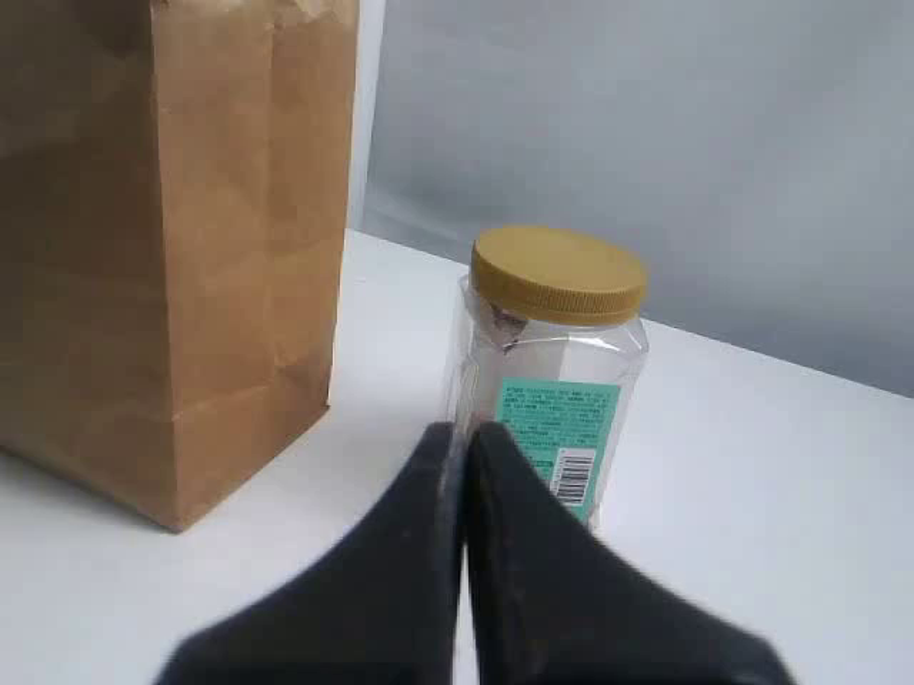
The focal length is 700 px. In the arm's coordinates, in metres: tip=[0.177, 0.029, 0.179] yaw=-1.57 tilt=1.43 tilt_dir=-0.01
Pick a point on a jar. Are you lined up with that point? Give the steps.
Jar: pixel (550, 374)
Going straight down, the gripper lands: below the picture
Offset right in the picture ≈ 0.061 m
Offset up in the picture ≈ 0.200 m
Picture right, in the arm's axes = (cos(yaw), sin(yaw)) = (cos(-1.57), sin(-1.57)) = (0.001, -1.000)
Picture up, in the arm's axes = (-sin(yaw), cos(yaw)) = (1.000, 0.001)
Move = offset right · picture right + offset up · picture up = 0.061 · (0.001, -1.000) + 0.200 · (1.000, 0.001) = (0.200, -0.061) m
Target = tip + move = (0.177, 0.029) + (0.200, -0.061) = (0.377, -0.032) m
Length of the move = √(0.200² + (-0.061)²) = 0.209 m
Lined up (within 0.02 m)? 0.209 ≥ 0.02, so no
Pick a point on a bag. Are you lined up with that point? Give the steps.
Bag: pixel (173, 243)
Going straight down, the gripper lands: below the picture
Offset right in the picture ≈ -0.116 m
Offset up in the picture ≈ 0.193 m
Picture right, in the arm's axes = (cos(yaw), sin(yaw)) = (cos(-1.57), sin(-1.57)) = (0.001, -1.000)
Picture up, in the arm's axes = (-sin(yaw), cos(yaw)) = (1.000, 0.001)
Move = offset right · picture right + offset up · picture up = -0.116 · (0.001, -1.000) + 0.193 · (1.000, 0.001) = (0.193, 0.116) m
Target = tip + move = (0.177, 0.029) + (0.193, 0.116) = (0.370, 0.145) m
Length of the move = √(0.193² + 0.116²) = 0.225 m
Lined up (within 0.02 m)? 0.225 ≥ 0.02, so no
